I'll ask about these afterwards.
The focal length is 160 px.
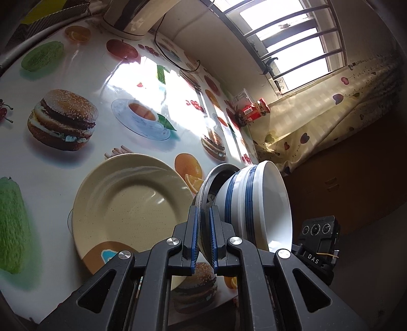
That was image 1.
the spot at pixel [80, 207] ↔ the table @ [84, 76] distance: 0.194m.
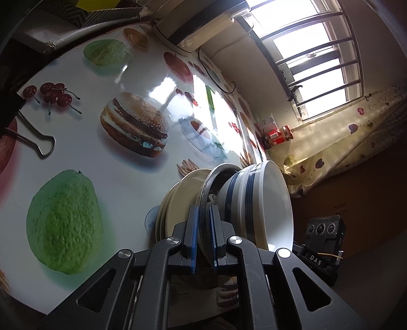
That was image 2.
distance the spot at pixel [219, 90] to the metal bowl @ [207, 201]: 0.408m.
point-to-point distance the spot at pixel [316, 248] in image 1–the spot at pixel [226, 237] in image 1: 0.223m.
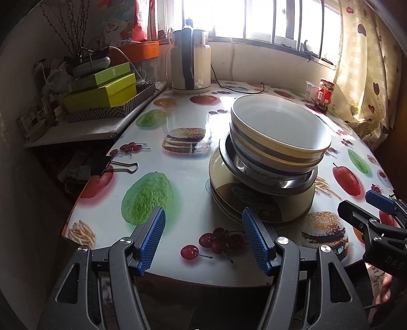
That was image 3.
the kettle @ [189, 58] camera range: 0.357m.
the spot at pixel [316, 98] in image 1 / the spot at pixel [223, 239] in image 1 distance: 0.824m.
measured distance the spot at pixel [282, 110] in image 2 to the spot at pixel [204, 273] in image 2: 0.852m.
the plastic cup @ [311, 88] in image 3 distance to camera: 0.483m.
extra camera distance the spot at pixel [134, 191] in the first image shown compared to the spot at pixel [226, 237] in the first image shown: 0.067m.
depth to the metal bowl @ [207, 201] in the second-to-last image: 0.137m.
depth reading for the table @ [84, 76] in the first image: 0.150m.
